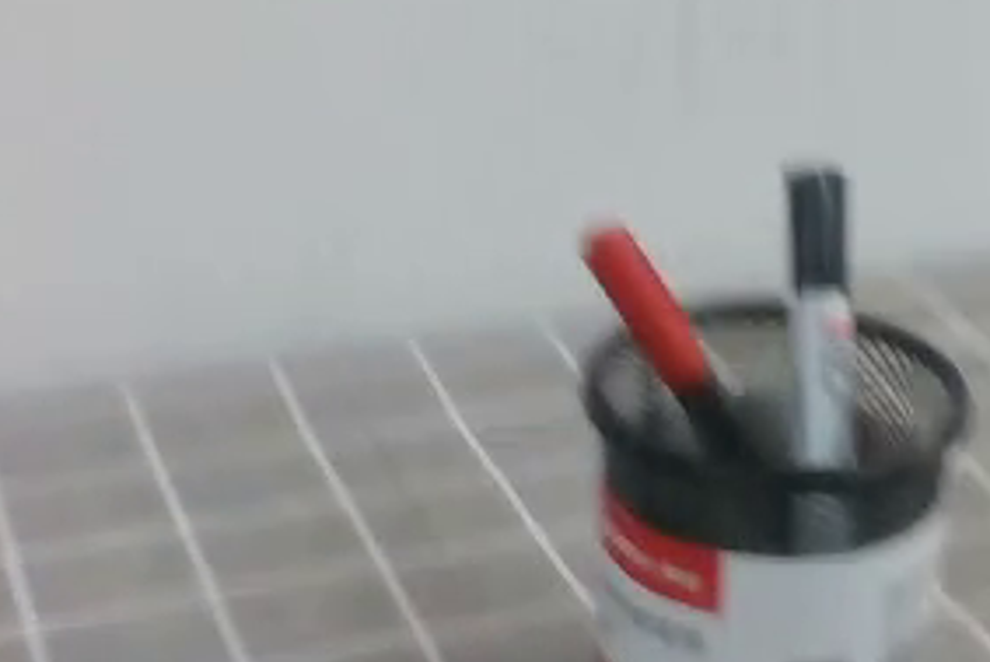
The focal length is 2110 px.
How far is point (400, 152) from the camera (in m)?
0.72
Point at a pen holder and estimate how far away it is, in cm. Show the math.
Pixel: (764, 604)
Opposite edges: (602, 586), (934, 576)
Size in the image = √((934 - 602)² + (586 - 576)²) = 332 px
Actual size ≈ 7.7 cm
Distance from the camera = focal length · actual size / size in the image = 2110 · 7.7 / 332 = 48.9 cm
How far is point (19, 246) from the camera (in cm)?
68.1
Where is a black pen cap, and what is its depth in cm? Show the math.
Pixel: (816, 271)
Opposite edges: (816, 166), (816, 285)
Size in the image = 285 - 166 = 119 px
Actual size ≈ 2.7 cm
Distance from the camera = focal length · actual size / size in the image = 2110 · 2.7 / 119 = 47.9 cm
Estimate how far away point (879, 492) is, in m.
0.46
